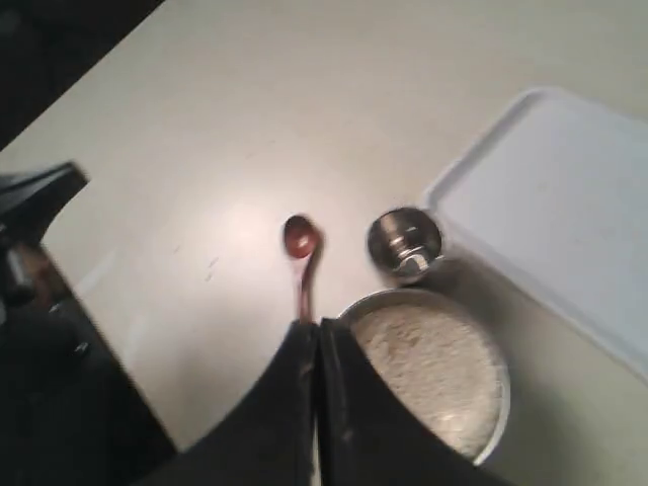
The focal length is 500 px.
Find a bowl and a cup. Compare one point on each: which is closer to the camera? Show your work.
Bowl: pixel (430, 294), depth ≈ 37.7 cm
Cup: pixel (405, 242), depth ≈ 42.0 cm
Depths: 37.7 < 42.0
Closer to the camera: bowl
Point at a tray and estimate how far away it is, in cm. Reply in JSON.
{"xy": [567, 203], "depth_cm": 45.4}
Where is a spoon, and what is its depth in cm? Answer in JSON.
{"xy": [301, 242], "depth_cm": 52.1}
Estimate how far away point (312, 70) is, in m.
0.67
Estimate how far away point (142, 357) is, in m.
0.55
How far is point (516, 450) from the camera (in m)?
0.38
